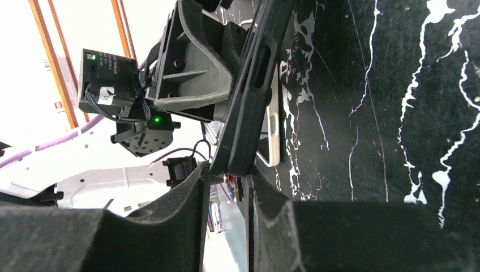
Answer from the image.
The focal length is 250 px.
Query: If the end effector travels 4.5 cm straight along where it's pointed, does it stop short of the phone near (x=269, y=143)?
a: Yes b: No
Result: a
Query: Is the phone near (x=269, y=143) on the left or right of the gripper as seen in the photo?
a: left b: right
Result: b
